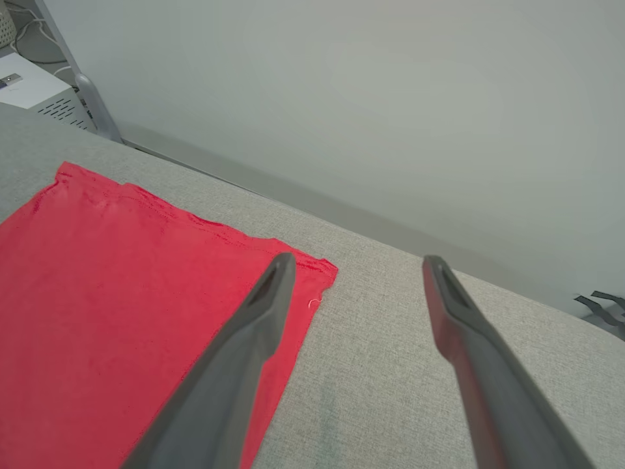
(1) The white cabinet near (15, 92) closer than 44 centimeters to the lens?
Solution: No.
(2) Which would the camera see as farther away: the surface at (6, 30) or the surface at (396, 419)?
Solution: The surface at (6, 30), by depth.
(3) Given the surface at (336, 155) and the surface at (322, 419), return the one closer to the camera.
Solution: the surface at (322, 419)
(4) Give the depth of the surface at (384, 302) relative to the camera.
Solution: Its depth is about 32.4 centimeters.
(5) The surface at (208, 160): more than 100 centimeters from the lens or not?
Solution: No.
